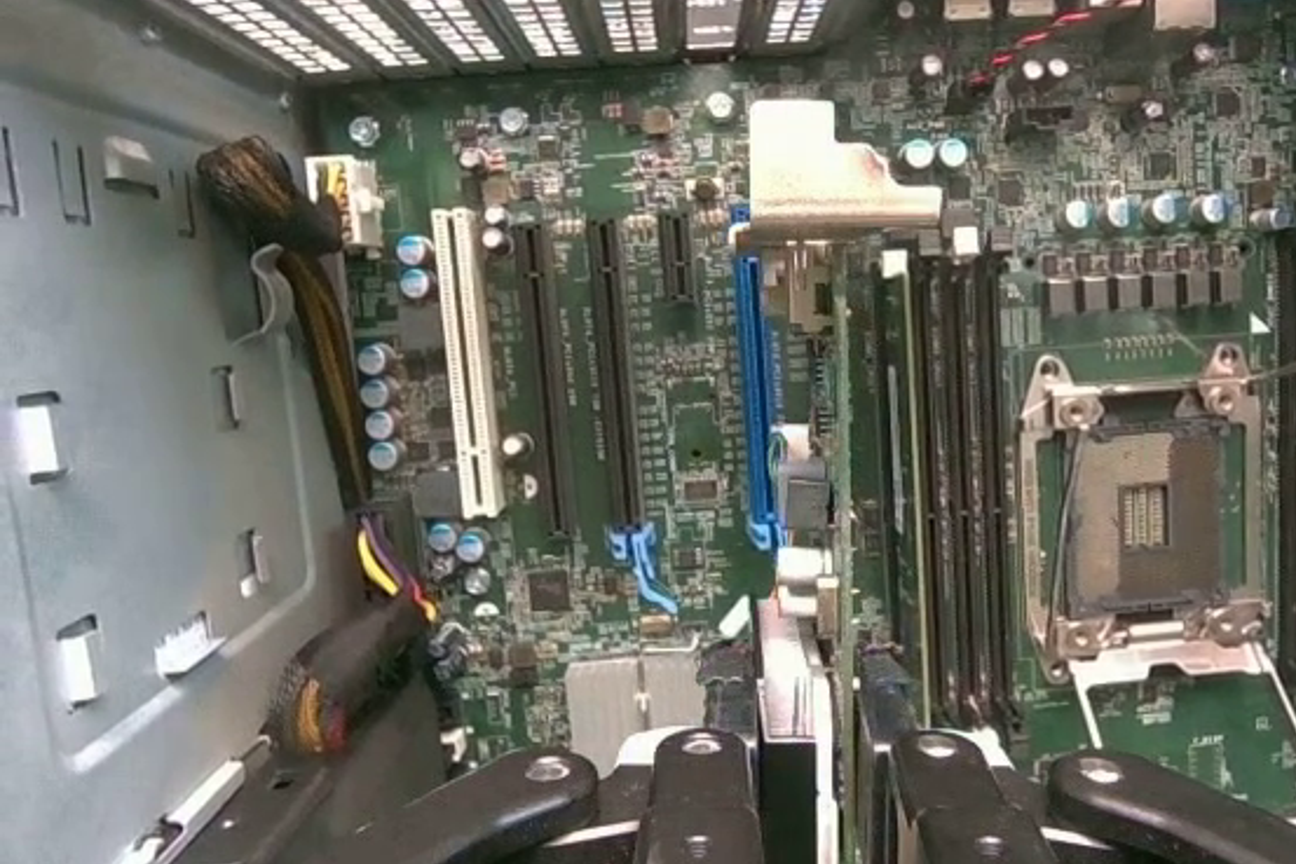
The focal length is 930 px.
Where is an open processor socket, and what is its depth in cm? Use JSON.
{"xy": [1142, 516], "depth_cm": 28.2}
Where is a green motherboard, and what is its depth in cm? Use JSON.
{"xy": [657, 420], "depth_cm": 27.1}
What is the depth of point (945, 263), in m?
0.26
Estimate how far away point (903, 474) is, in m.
0.27
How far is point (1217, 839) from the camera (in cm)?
8.7
